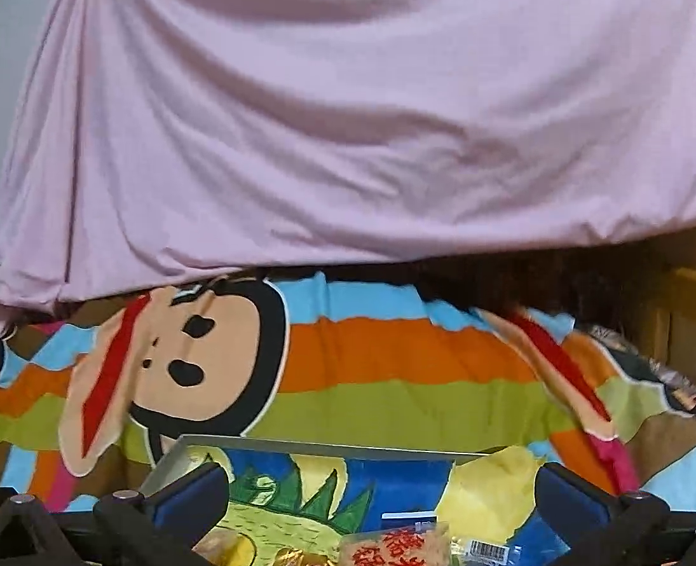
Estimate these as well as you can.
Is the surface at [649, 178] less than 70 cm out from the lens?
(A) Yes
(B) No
(A)
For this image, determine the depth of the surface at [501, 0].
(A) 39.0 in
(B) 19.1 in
(B)
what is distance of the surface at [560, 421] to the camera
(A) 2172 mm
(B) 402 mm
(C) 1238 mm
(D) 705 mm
(B)
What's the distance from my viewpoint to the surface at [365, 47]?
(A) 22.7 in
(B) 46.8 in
(A)
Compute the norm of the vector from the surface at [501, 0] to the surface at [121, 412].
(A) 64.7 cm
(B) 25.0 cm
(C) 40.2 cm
(A)
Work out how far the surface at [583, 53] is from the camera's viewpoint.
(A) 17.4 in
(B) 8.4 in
(A)
